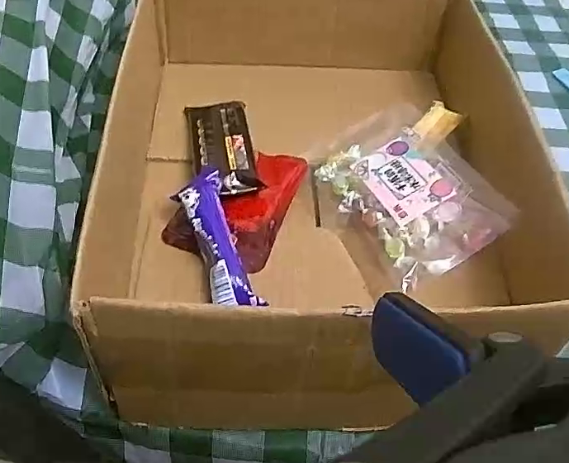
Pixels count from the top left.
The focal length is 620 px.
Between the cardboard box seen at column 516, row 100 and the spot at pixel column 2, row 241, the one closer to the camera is the spot at pixel column 2, row 241.
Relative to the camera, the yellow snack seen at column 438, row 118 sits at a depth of 48.4 cm.
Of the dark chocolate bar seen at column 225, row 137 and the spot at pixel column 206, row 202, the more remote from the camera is the dark chocolate bar seen at column 225, row 137.
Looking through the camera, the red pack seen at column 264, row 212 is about 44.8 cm away.
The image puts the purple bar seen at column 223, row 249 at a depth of 39.7 cm.
